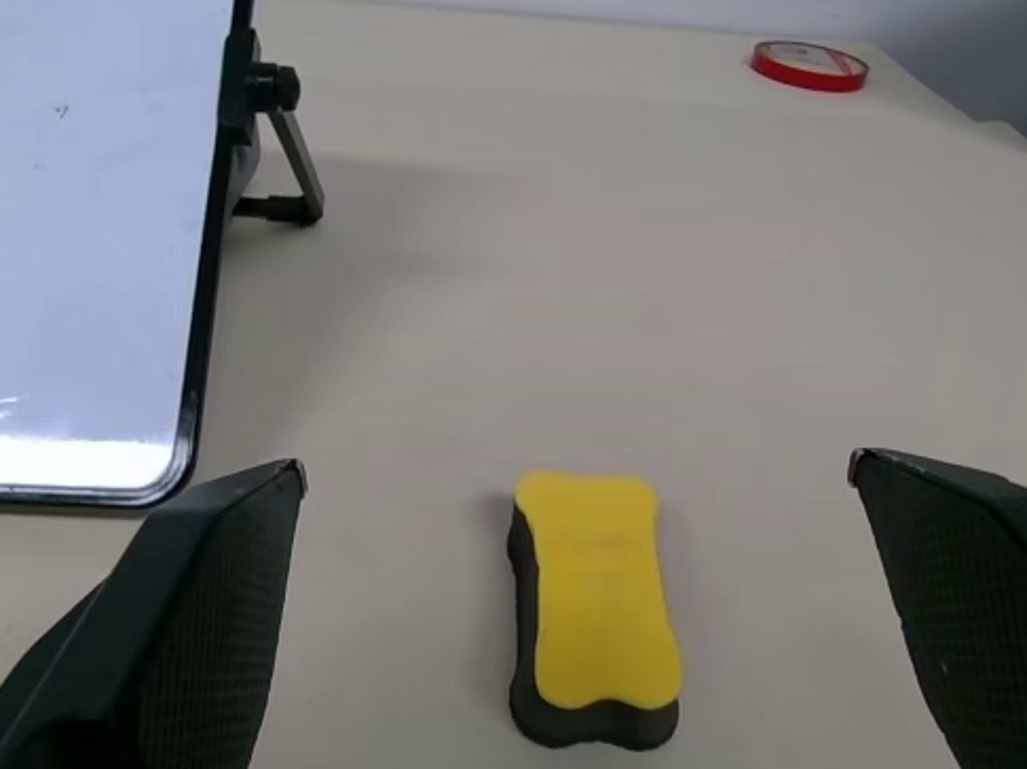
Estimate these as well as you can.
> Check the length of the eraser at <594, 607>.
Around 6.7 centimeters long.
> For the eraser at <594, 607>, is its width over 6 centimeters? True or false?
false
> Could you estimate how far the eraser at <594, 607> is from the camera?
19.0 centimeters.
